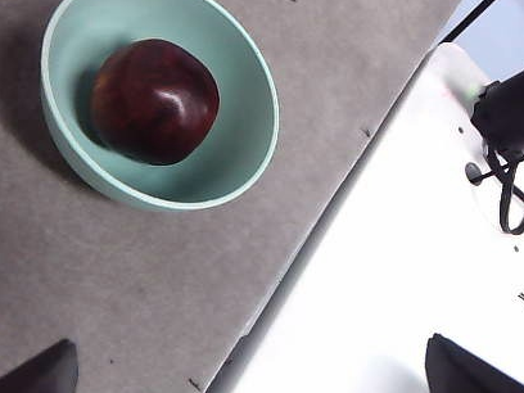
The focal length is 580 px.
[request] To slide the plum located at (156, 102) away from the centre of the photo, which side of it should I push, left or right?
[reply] right
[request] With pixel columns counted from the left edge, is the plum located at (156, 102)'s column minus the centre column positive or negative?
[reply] negative
